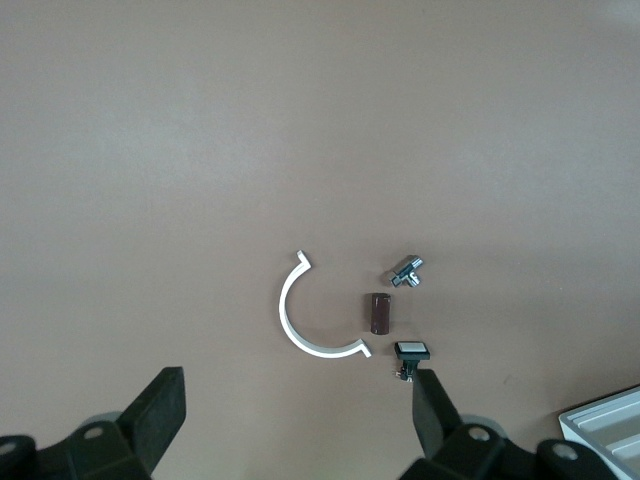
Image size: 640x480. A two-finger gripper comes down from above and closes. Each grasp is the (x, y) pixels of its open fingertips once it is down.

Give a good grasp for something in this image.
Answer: [[364, 311], [393, 311]]

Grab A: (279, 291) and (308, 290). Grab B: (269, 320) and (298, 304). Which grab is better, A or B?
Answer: B

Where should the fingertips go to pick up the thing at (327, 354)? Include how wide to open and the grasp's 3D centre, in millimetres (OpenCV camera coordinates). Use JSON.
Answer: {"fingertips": [[283, 336], [300, 325]], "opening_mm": 32, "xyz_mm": [-50, 138, 619]}

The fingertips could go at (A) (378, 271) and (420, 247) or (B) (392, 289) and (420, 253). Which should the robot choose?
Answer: B

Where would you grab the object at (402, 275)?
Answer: [[397, 260], [418, 287]]

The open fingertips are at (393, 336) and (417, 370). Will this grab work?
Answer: Yes

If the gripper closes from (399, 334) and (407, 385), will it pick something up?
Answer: Yes

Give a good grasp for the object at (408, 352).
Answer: [[388, 356], [431, 352]]

